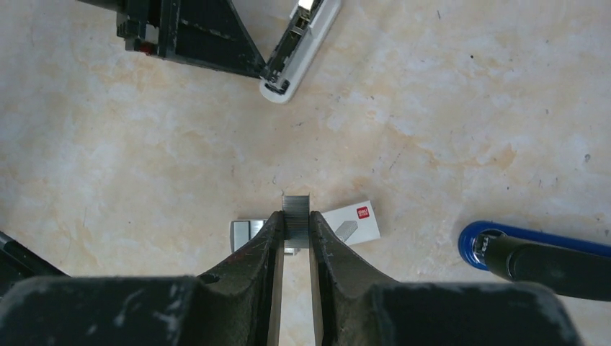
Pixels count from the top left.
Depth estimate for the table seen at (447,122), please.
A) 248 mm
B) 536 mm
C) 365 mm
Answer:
A
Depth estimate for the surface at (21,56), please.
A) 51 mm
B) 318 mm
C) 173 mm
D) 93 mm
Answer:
B
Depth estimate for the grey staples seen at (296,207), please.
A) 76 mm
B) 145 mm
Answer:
B
